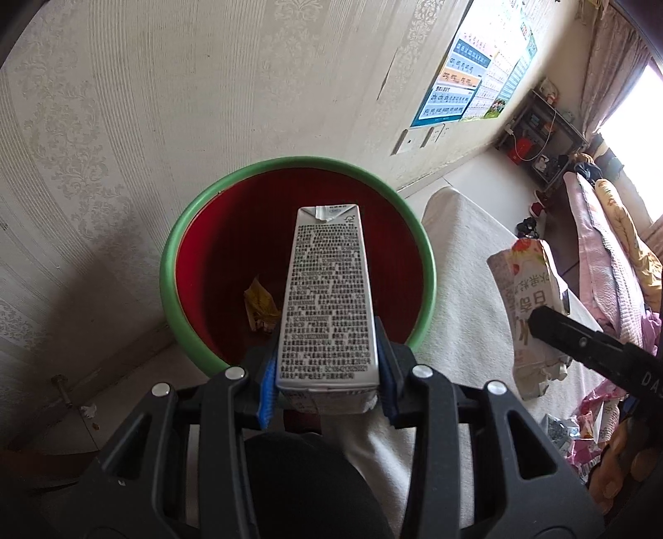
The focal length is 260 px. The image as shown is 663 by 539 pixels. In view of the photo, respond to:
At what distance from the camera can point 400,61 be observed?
349mm

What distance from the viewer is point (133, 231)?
0.859ft

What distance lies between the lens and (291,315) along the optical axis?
0.335 ft

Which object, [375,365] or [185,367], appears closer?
[375,365]

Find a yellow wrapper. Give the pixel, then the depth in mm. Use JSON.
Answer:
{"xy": [259, 306], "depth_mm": 375}

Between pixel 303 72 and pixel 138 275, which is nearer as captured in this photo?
pixel 303 72

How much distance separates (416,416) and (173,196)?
0.34m

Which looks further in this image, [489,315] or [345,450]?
[489,315]

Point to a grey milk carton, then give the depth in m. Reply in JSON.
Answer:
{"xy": [327, 299], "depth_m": 0.106}

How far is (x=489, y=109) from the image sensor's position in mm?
938

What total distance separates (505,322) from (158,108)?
18.13 inches

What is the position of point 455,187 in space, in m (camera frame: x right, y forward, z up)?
(0.668, 1.209, 0.391)

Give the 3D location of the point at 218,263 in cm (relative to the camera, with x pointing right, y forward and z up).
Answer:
(-14.0, 29.7, -0.3)

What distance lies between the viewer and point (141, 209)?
0.25m

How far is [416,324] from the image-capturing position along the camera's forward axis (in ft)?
0.66

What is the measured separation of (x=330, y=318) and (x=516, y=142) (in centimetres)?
261.6

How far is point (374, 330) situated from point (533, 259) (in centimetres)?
12.1

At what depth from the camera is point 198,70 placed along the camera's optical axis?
0.17 meters

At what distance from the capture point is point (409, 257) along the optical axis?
0.25 m

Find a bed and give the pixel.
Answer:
(609,258)

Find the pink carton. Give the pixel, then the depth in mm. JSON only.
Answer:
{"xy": [526, 299], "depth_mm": 120}
